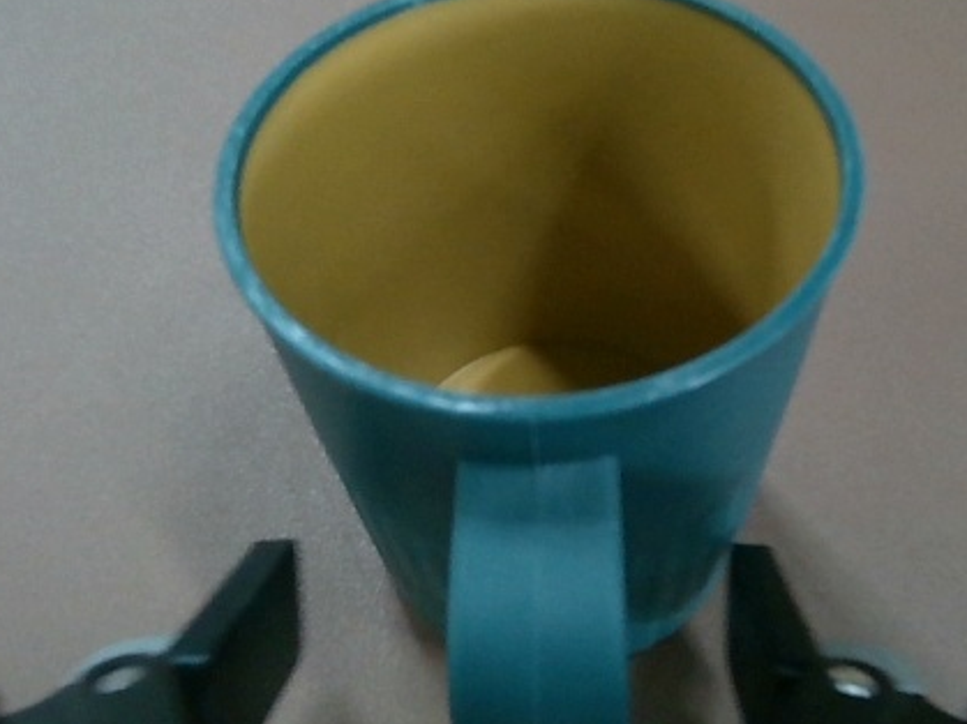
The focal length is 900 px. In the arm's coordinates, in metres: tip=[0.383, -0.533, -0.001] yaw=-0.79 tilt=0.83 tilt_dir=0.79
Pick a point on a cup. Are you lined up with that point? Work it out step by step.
Cup: pixel (538, 208)
Spot straight below the gripper: (514, 625)
Gap right in the picture ≈ 0.005 m
Gap up in the picture ≈ 0.061 m
Picture right, in the arm's axes = (cos(yaw), sin(yaw)) = (cos(-0.79), sin(-0.79)) = (0.704, -0.710)
Picture up, in the arm's axes = (-sin(yaw), cos(yaw)) = (0.710, 0.704)
Move = gap right × picture right + gap up × picture up = 0.005 × (0.704, -0.710) + 0.061 × (0.710, 0.704) = (0.047, 0.039) m
New position = tip + move = (0.383, -0.533) + (0.047, 0.039) = (0.430, -0.494) m
Length of the move = √(0.047² + 0.039²) = 0.061 m
Lined up (within 0.02 m)? 0.061 ≥ 0.02, so no
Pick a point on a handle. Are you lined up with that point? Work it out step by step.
Handle: pixel (538, 607)
Spot straight below the gripper: (514, 625)
Gap right in the picture ≈ 0.009 m
Gap up in the picture ≈ -0.031 m, ignoring height (the point only appears above the landing spot because of the viewpoint)
Picture right, in the arm's axes = (cos(yaw), sin(yaw)) = (cos(-0.79), sin(-0.79)) = (0.704, -0.710)
Picture up, in the arm's axes = (-sin(yaw), cos(yaw)) = (0.710, 0.704)
Move = gap right × picture right + gap up × picture up = 0.009 × (0.704, -0.710) + (-0.031) × (0.710, 0.704) = (-0.016, -0.028) m
New position = tip + move = (0.383, -0.533) + (-0.016, -0.028) = (0.367, -0.561) m
Length of the move = √((-0.016)² + (-0.028)²) = 0.032 m
Lined up (within 0.02 m)? 0.032 ≥ 0.02, so no
